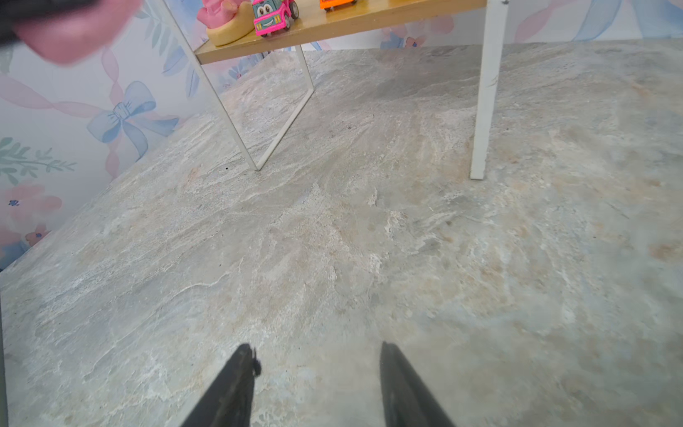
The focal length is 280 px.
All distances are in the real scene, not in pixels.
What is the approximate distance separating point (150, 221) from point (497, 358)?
44.5 cm

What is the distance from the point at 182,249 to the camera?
0.341m

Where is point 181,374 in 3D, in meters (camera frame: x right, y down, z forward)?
(-0.143, 0.134, 0.243)

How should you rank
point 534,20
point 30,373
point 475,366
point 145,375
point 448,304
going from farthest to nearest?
point 534,20 > point 30,373 > point 145,375 > point 448,304 > point 475,366

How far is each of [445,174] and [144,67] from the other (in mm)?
637

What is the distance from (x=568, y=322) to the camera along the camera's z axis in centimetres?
20.2

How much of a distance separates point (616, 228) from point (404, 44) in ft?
1.452

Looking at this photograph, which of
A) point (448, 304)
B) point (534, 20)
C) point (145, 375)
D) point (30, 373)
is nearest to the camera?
point (448, 304)

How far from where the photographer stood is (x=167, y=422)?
22.2cm

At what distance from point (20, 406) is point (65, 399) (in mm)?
61

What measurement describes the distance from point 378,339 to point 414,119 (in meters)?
0.267

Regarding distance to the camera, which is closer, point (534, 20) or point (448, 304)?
point (448, 304)

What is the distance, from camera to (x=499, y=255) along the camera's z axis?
240 millimetres

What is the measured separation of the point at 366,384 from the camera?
0.207 meters

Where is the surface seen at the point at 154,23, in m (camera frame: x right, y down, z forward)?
(-0.398, -0.378, 0.539)

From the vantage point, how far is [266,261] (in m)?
0.296

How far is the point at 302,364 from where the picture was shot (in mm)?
225

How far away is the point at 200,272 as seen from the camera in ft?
1.018

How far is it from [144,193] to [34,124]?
235mm

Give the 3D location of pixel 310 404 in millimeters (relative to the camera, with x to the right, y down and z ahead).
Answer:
(-24, 129, 207)

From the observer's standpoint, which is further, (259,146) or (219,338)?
(259,146)

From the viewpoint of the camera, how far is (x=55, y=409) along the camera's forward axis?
0.827ft

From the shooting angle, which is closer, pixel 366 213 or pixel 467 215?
pixel 467 215
